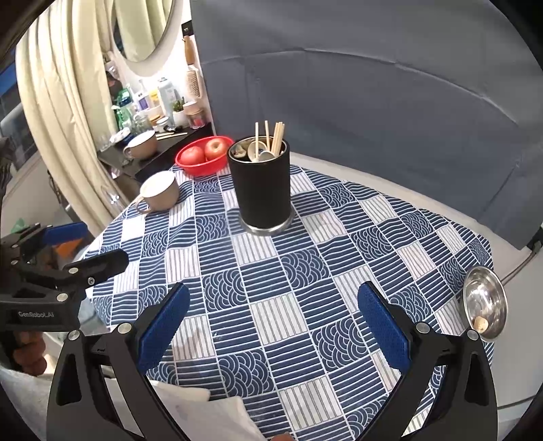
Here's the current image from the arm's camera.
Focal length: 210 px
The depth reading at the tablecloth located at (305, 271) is 35.7 cm.
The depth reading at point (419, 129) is 34.6 cm.
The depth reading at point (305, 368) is 24.9 cm.
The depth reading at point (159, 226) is 45.7 cm.
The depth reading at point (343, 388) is 22.1 cm.
